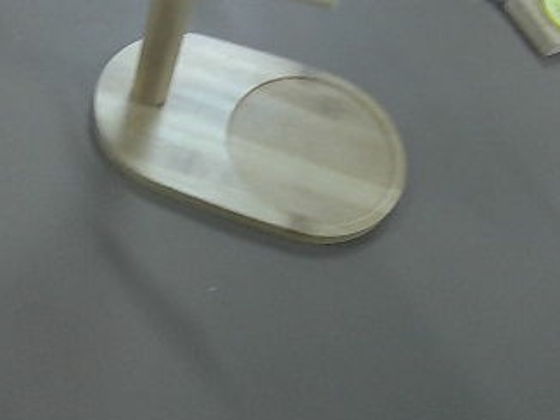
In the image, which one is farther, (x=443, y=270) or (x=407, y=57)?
(x=407, y=57)

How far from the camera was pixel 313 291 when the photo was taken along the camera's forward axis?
50.4 cm

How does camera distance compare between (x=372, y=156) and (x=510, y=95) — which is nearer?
(x=372, y=156)

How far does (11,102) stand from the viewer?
51.0 centimetres

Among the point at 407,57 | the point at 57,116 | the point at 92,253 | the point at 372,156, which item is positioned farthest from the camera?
the point at 407,57

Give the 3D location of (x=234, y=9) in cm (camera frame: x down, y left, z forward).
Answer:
(-15.2, 3.5, 60.4)

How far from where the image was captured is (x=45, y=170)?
49.3 centimetres

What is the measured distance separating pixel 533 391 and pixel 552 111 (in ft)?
0.787

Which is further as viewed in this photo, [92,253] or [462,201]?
[462,201]

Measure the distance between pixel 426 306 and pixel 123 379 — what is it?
0.652 ft

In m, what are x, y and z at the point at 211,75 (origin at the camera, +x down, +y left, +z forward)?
(-0.094, 0.047, 0.556)

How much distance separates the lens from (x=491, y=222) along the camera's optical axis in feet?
1.873

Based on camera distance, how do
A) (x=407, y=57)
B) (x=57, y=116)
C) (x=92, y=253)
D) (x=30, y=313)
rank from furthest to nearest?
(x=407, y=57)
(x=57, y=116)
(x=92, y=253)
(x=30, y=313)

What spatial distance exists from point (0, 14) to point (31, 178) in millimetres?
133

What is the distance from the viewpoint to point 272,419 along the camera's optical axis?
1.493 feet

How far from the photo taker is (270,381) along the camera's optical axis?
1.528 feet

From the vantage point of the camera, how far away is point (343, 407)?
18.51 inches

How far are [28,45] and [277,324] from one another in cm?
25.0

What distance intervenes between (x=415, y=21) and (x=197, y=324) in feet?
1.069

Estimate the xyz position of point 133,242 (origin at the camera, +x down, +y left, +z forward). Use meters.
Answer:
(0.020, 0.088, 0.485)

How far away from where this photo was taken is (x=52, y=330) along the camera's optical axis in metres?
0.445

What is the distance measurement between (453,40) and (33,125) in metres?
0.341

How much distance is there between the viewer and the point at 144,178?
0.501 m
